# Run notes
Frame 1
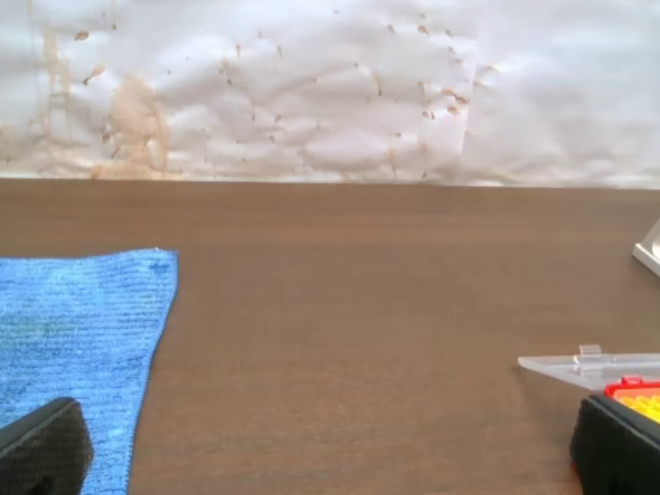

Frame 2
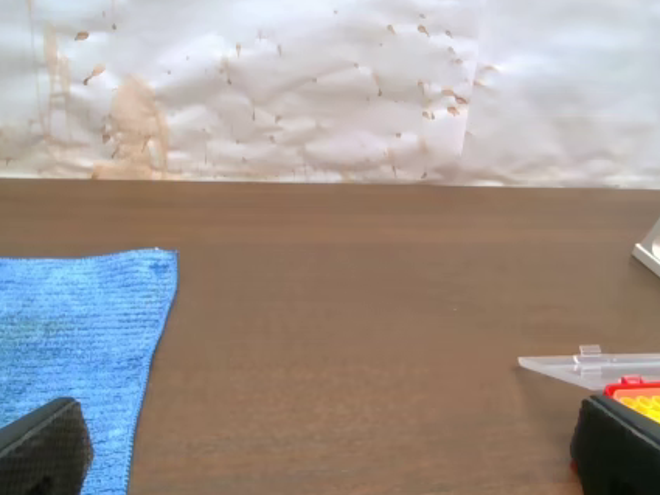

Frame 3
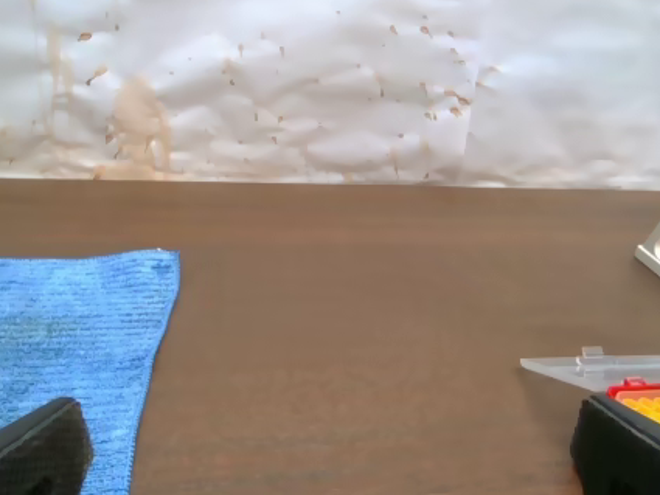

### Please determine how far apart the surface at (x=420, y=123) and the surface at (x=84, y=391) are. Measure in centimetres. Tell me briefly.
Estimated: 46.0 cm.

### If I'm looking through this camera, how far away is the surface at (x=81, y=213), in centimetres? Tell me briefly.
Maybe 50.8 cm.

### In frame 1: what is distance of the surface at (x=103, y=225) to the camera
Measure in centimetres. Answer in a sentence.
The depth is 48.8 cm.

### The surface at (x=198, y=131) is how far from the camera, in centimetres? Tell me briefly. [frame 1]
57.2 cm or so.

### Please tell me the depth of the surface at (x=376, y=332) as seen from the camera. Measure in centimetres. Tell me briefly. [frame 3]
38.3 cm from the camera.

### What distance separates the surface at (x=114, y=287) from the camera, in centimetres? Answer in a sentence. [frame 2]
The camera is 39.3 cm from the surface at (x=114, y=287).

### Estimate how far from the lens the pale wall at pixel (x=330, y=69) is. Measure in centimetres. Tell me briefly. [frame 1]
Looks like 56.0 cm.

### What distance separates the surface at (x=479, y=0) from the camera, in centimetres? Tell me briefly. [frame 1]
Approximately 54.8 cm.

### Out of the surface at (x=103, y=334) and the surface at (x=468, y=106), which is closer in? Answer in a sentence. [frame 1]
That's the surface at (x=103, y=334).

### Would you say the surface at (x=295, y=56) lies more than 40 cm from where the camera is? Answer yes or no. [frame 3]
yes

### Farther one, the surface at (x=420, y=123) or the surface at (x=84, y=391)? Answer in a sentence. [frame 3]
The surface at (x=420, y=123) sits farther back.

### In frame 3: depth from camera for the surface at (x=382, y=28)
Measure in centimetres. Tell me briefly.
Approximately 54.8 cm.

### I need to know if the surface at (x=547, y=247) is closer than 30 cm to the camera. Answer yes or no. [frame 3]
no

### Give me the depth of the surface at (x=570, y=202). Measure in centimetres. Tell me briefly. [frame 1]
Looks like 62.5 cm.

